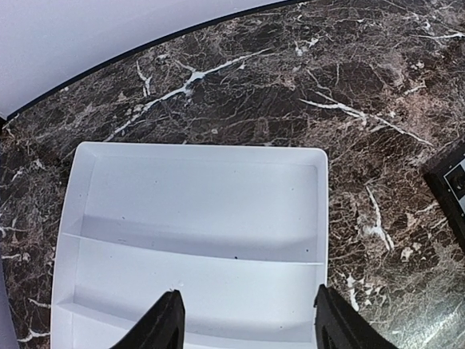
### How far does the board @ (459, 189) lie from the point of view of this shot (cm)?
~23.5 cm

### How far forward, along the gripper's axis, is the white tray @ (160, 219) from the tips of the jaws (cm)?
~15.7 cm

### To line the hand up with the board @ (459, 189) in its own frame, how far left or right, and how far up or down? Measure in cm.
Right by 23.2 cm, then down by 3.9 cm

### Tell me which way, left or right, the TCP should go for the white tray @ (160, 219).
Left

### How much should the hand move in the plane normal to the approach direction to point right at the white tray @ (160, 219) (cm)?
Left by 8.9 cm, then down by 7.9 cm

